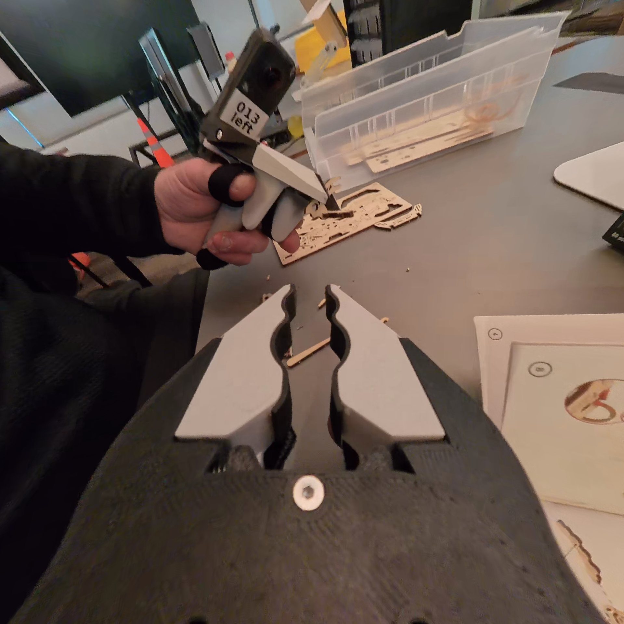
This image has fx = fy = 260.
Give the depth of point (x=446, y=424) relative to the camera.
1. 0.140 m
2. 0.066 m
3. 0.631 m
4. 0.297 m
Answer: 2. 0.066 m
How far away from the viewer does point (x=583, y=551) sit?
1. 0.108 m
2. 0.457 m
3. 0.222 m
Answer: 1. 0.108 m
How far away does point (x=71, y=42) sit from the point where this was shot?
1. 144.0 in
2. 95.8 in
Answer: 2. 95.8 in
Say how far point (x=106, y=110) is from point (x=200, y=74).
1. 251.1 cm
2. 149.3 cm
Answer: 2. 149.3 cm
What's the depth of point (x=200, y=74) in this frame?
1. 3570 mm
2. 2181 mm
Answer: 1. 3570 mm
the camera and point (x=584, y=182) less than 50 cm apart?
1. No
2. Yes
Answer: 2. Yes
